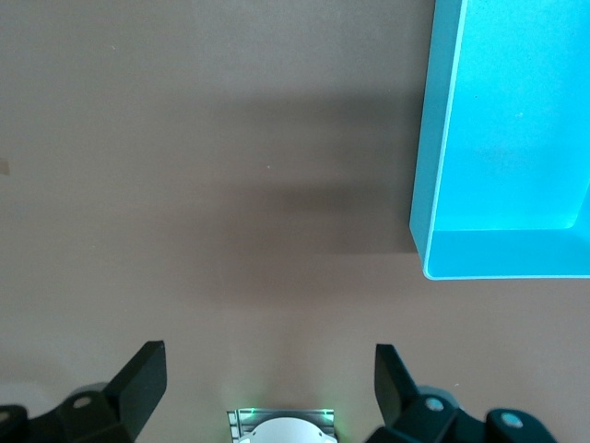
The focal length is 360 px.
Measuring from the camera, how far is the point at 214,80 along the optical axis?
40.4 centimetres

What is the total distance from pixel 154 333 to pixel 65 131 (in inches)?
12.88

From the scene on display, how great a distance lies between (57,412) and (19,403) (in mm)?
765

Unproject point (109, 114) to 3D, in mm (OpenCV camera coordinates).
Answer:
(-225, -129, 424)

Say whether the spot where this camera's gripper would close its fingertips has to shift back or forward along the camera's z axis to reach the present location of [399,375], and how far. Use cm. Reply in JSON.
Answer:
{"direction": "back", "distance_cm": 4.2}

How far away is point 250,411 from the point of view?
0.653 metres

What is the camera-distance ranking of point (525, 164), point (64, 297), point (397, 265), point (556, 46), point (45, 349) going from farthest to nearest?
point (45, 349) > point (64, 297) > point (397, 265) > point (525, 164) > point (556, 46)

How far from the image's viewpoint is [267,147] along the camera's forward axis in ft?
1.431

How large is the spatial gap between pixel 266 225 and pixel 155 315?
0.241 metres

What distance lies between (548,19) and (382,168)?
225 millimetres

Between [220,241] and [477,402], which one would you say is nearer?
[220,241]

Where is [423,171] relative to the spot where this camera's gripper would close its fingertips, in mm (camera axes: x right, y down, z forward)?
(154, -119, 241)

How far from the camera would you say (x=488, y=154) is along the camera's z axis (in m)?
0.433

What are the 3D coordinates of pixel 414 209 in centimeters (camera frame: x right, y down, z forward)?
(14.7, -1.7, 44.8)

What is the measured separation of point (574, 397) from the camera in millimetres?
616

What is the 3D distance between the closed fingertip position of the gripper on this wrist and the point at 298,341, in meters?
0.430

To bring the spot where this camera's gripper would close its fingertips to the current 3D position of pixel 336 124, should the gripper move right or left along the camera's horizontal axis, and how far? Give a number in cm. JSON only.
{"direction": "right", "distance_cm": 5.7}

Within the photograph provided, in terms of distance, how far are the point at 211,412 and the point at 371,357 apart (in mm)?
317

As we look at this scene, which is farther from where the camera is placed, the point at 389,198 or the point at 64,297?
the point at 64,297

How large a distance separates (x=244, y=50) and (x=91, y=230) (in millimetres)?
320

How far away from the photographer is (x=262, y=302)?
540 millimetres

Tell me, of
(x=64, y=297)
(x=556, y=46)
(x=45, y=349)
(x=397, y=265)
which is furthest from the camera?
(x=45, y=349)

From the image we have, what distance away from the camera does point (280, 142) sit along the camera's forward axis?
43.4 centimetres

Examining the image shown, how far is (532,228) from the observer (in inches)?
18.64

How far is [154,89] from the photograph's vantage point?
410 millimetres

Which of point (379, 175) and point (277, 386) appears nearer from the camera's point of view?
point (379, 175)

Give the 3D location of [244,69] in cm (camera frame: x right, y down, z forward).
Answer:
(-5.9, -17.2, 39.8)
